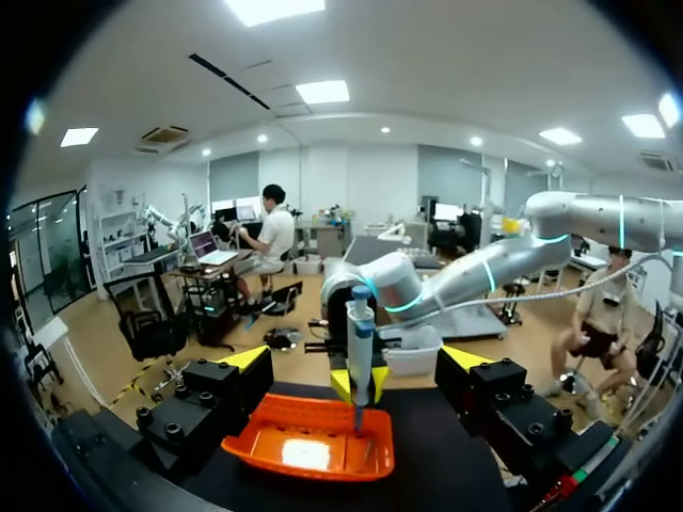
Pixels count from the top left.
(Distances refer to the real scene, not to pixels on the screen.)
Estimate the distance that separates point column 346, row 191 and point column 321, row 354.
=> 373.2 cm
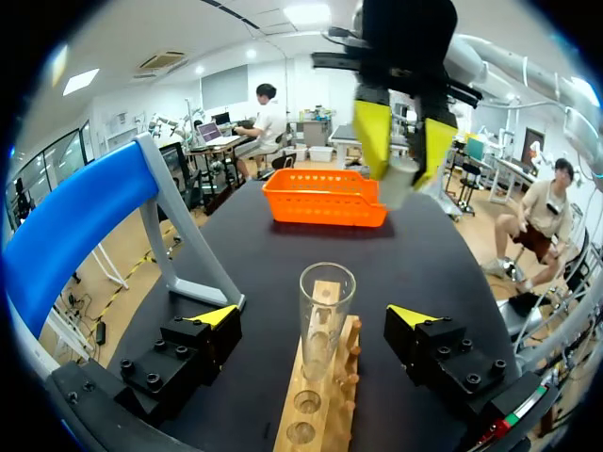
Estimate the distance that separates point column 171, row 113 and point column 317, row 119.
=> 387.0 cm
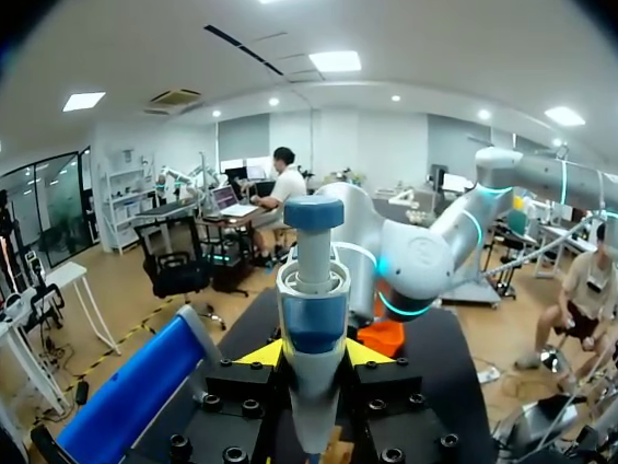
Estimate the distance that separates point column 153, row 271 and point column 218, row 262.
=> 107.5 cm
